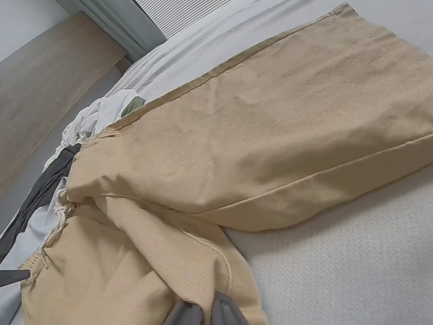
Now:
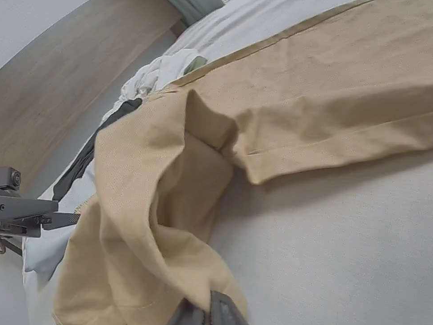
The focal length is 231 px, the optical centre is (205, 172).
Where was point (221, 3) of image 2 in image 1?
[163, 39]
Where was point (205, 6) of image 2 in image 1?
[148, 42]
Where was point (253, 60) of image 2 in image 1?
[185, 101]
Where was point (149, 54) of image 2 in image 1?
[92, 94]
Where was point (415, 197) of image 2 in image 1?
[341, 253]
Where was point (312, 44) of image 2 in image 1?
[238, 83]
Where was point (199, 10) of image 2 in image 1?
[143, 47]
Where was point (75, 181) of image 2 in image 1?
[18, 236]
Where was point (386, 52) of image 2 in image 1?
[309, 86]
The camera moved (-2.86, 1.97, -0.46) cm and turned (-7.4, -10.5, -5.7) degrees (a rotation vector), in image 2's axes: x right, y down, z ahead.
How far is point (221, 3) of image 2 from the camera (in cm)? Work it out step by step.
Match in image 1: (163, 39)
Lens distortion: too large to triangulate
Depth by eye ~ 109.7 cm
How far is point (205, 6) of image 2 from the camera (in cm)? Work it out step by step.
Match in image 1: (148, 42)
Lens distortion: too large to triangulate
Depth by eye ~ 113.0 cm
